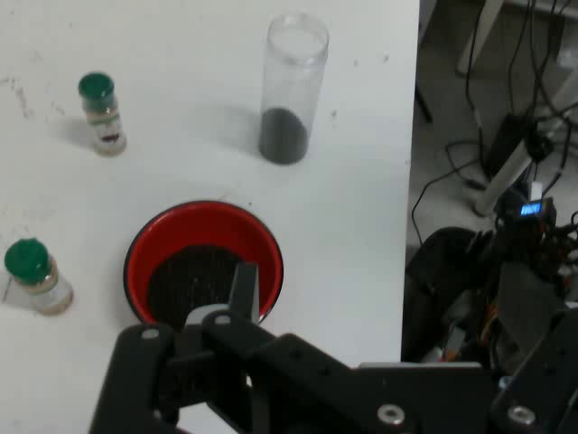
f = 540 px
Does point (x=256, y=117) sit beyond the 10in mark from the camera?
yep
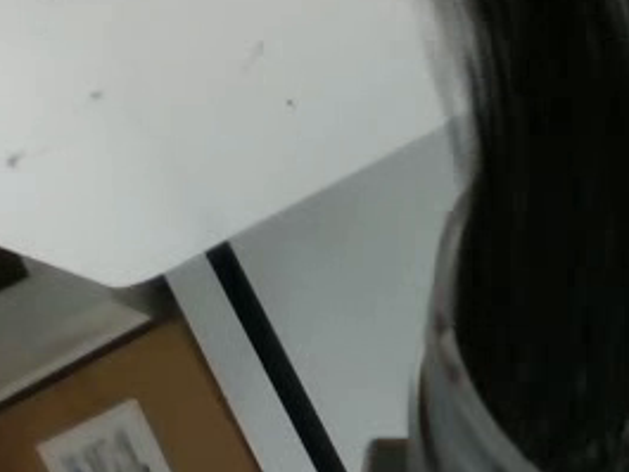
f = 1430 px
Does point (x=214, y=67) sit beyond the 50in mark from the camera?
nope
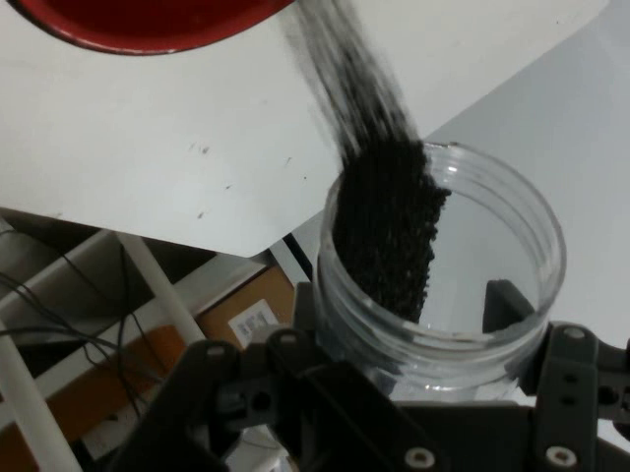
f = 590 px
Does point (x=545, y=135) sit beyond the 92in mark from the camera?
nope
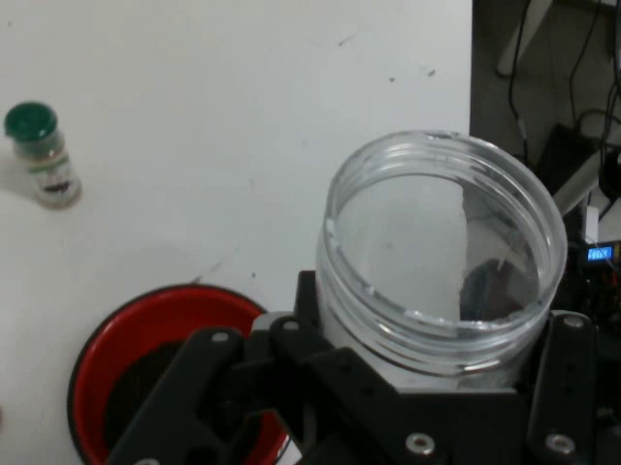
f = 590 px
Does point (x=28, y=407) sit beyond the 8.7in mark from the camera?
yep
